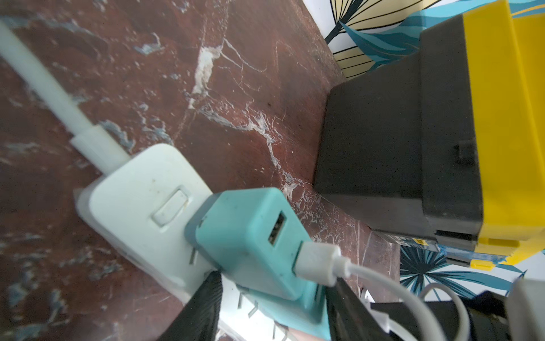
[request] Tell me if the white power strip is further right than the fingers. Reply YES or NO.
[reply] NO
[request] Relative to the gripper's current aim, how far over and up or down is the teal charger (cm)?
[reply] left: 0.9, then up: 4.0
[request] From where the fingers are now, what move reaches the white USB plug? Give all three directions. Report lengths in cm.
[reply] right: 1.7, then up: 2.7, then back: 1.3
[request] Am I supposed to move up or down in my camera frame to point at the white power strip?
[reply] up
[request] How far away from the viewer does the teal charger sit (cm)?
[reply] 6.4
